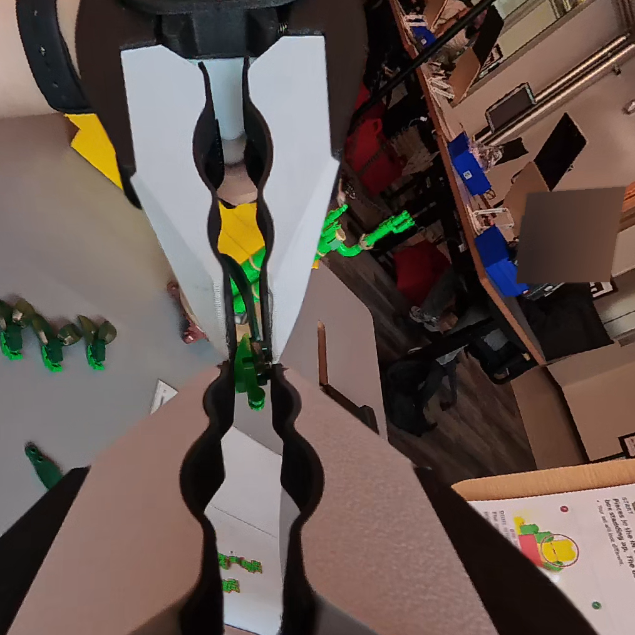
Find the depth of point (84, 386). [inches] 15.3
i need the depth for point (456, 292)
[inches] 118.8
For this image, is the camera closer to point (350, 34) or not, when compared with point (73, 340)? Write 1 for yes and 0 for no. 1
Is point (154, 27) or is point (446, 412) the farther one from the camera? point (446, 412)
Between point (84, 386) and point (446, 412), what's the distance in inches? 128.5
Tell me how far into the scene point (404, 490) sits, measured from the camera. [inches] 3.4
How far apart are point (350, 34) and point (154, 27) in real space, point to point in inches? 2.5
